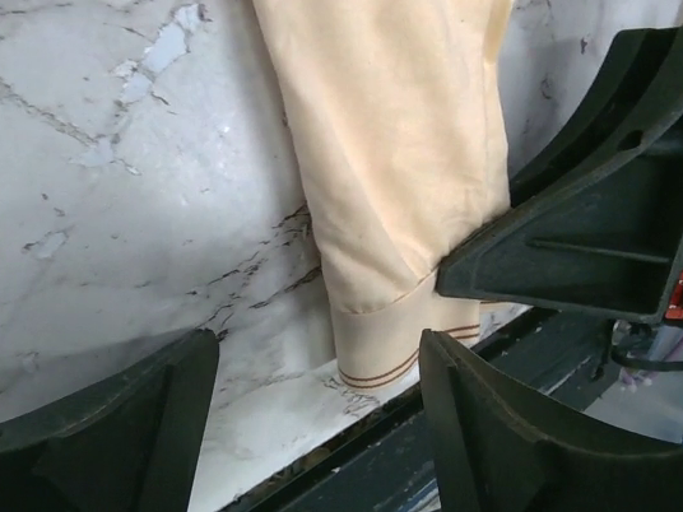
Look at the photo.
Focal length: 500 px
Distance from the end of the fingers to the cloth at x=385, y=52, please. Report lengths in meters. Leave out the unit.
0.09
